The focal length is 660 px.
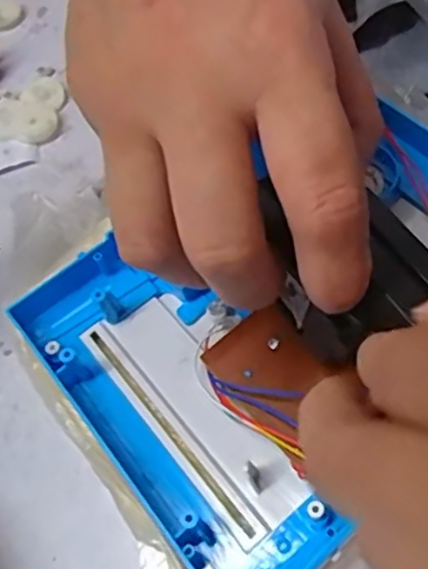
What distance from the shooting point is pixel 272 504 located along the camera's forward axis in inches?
7.88

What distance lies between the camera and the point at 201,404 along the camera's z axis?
0.223m

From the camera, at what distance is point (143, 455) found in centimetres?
21.7

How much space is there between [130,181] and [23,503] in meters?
0.138

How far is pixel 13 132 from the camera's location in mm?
344

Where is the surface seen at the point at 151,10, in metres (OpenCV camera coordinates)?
(-0.015, -0.067, 0.160)

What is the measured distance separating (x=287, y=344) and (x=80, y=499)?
96mm

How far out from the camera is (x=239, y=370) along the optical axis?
0.214 meters

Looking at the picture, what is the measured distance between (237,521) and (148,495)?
0.029 meters

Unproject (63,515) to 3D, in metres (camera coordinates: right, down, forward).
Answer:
(-0.052, 0.081, 0.245)

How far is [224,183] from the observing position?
0.156m

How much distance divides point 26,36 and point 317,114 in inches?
11.67

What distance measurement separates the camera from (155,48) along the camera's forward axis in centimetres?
15.8

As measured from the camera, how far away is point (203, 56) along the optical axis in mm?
154

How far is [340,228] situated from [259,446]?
86 millimetres

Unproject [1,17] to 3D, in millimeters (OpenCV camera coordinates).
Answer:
(-124, -158, 394)

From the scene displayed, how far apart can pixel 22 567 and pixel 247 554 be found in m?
0.088

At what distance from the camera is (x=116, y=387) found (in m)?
0.230
